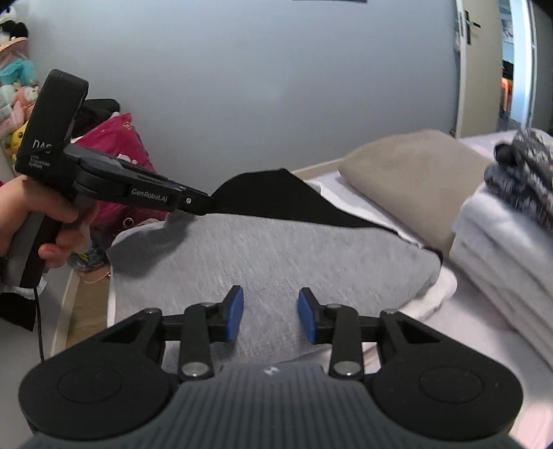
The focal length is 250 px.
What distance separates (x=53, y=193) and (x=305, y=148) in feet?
4.145

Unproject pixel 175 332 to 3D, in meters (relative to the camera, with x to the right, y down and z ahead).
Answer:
(-0.037, 0.037, 0.087)

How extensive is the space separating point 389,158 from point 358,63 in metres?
1.028

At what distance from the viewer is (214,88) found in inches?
37.51

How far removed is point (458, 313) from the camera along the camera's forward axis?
0.210m

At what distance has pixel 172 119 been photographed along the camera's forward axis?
0.968 meters

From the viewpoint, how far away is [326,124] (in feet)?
4.091

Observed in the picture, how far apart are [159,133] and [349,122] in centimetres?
97.5

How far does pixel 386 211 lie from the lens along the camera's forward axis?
347mm

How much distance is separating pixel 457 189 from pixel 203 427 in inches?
16.18

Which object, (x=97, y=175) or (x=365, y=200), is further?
(x=365, y=200)

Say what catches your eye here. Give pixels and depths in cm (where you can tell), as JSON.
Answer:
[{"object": "grey garment", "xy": [277, 263]}, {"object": "pink bag", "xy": [118, 145], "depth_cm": 77.9}]

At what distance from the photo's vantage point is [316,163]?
54.17 inches

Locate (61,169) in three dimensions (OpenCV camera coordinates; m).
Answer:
(-0.159, -0.048, 0.141)

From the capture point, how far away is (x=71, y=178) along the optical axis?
0.481ft

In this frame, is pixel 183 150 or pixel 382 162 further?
pixel 183 150

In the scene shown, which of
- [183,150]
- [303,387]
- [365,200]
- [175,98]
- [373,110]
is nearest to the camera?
[303,387]

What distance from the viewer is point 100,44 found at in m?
0.643
